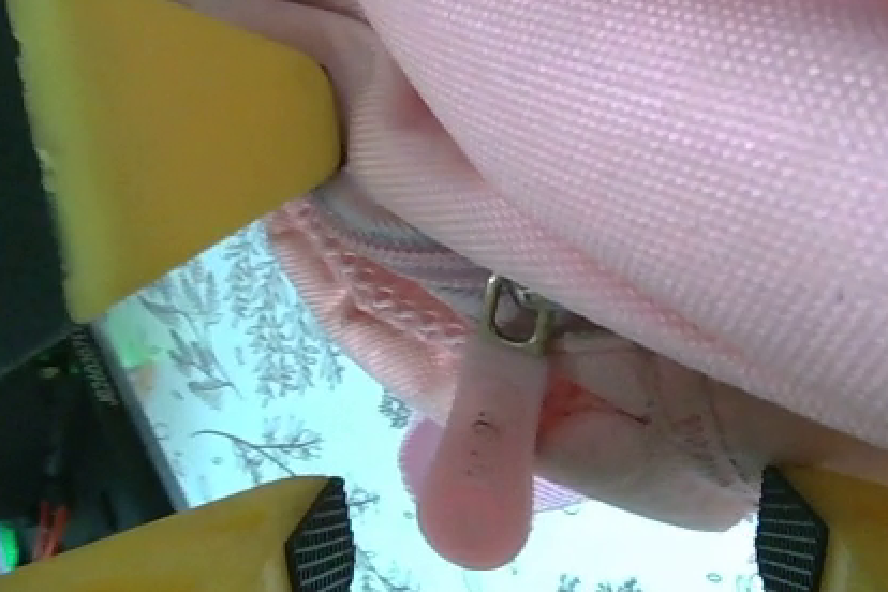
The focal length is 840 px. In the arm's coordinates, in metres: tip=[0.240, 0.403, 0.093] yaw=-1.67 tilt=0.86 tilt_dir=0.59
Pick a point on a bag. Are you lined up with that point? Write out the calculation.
Bag: at (775, 151)
Where the gripper would land if it went straight down: (606, 497)
Offset right in the picture ≈ 0.037 m
Offset up in the picture ≈ 0.031 m
Picture right, in the arm's axes = (cos(yaw), sin(yaw)) = (cos(-1.67), sin(-1.67)) = (-0.099, -0.995)
Picture up, in the arm's axes = (-sin(yaw), cos(yaw)) = (0.995, -0.099)
Move = offset right · picture right + offset up · picture up = 0.037 · (-0.099, -0.995) + 0.031 · (0.995, -0.099) = (0.027, -0.040) m
New position = tip + move = (0.240, 0.403) + (0.027, -0.040) = (0.267, 0.363) m
Length of the move = √(0.027² + (-0.040)²) = 0.048 m
Lined up (within 0.02 m)? 0.048 ≥ 0.02, so no
